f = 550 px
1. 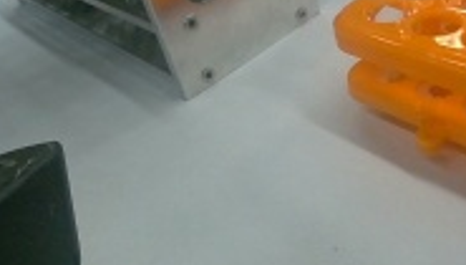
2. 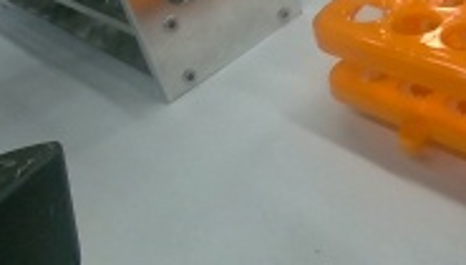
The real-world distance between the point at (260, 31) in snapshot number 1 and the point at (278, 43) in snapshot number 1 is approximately 0.6 in.
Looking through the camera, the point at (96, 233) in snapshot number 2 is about 9.2 in away.
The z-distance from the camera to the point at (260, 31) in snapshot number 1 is 12.1 in.
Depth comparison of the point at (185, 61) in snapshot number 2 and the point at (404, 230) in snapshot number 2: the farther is the point at (185, 61) in snapshot number 2.
